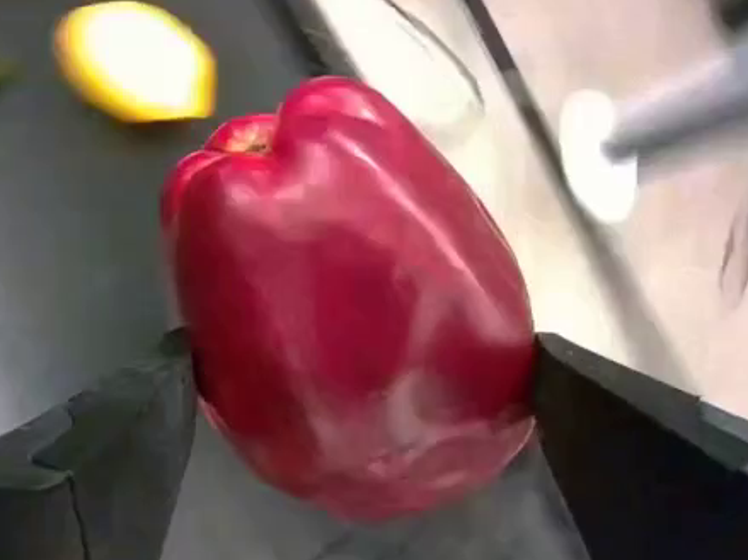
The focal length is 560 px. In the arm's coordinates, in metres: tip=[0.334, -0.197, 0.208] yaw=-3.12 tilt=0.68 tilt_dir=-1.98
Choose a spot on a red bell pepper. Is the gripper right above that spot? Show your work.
Red bell pepper: pixel (353, 290)
Where the gripper would land: (379, 365)
Offset right in the image ≈ -0.012 m
Offset up in the image ≈ 0.010 m
Image right, in the arm's axes = (cos(yaw), sin(yaw)) = (cos(-3.12), sin(-3.12)) = (-1.000, -0.022)
Image up, in the arm's axes = (-sin(yaw), cos(yaw)) = (0.022, -1.000)
Move = offset right × image right + offset up × image up = -0.012 × (-1.000, -0.022) + 0.010 × (0.022, -1.000) = (0.012, -0.010) m
Goal = tip + move = (0.334, -0.197) + (0.012, -0.010) = (0.346, -0.207) m
Length of the move = √(0.012² + (-0.010)²) = 0.016 m
Lined up (within 0.02 m)? 0.016 < 0.02, so yes
